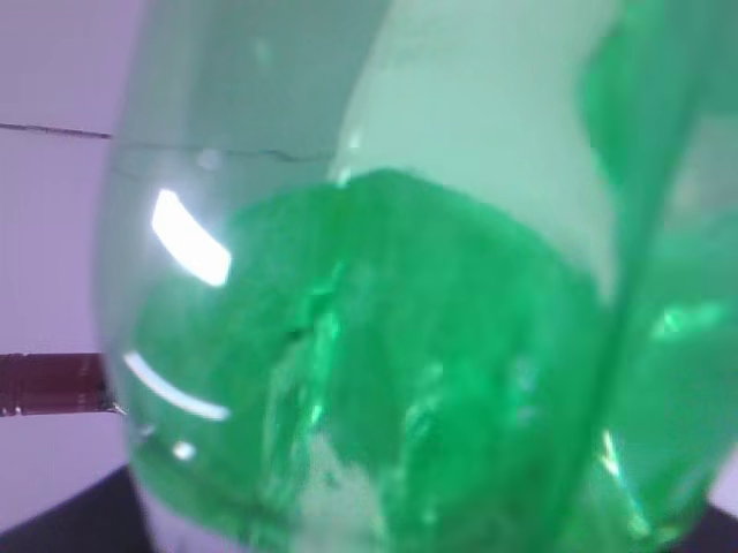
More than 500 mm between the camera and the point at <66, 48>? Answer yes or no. No
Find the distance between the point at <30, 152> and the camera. About 357 mm
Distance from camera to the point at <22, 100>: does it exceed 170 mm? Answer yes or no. Yes
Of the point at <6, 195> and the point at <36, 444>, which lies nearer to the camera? The point at <6, 195>
